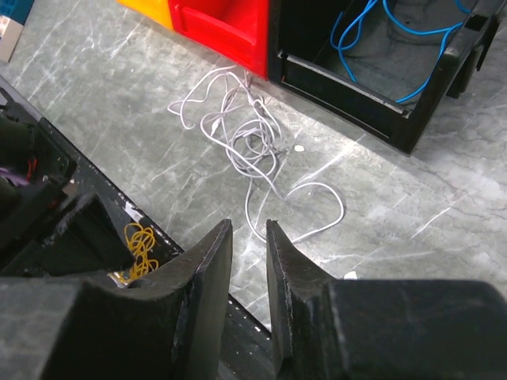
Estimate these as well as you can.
> For the black plastic bin seen at [391, 61] and the yellow bin seen at [162, 17], which is farther from the gripper's fingertips?
a. the black plastic bin
b. the yellow bin
b. the yellow bin
> Horizontally in the photo, is the path from the red plastic bin seen at [236, 36] to the black plastic bin seen at [391, 61] to the right or to the left?
a. right
b. left
a. right
> Does a forward move of 4 in take the gripper's fingertips past the red plastic bin seen at [236, 36]?
a. No
b. Yes
a. No
